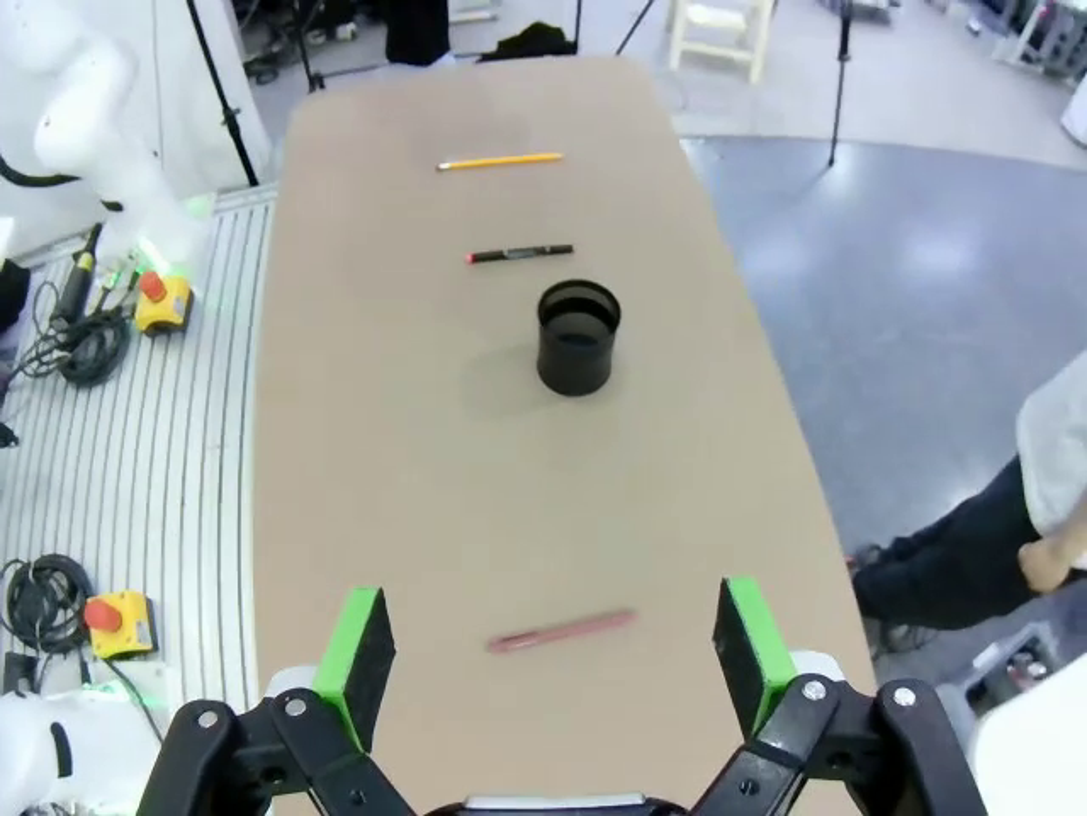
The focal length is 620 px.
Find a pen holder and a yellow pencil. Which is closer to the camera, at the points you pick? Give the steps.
Pen holder: pixel (580, 313), depth ≈ 62.8 cm
Yellow pencil: pixel (534, 157), depth ≈ 82.8 cm
Comparison: 62.8 < 82.8
Closer to the camera: pen holder
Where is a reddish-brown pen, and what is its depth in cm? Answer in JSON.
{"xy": [613, 619], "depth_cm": 55.6}
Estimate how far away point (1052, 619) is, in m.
1.405
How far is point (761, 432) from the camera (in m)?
0.646
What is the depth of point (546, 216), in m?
0.780
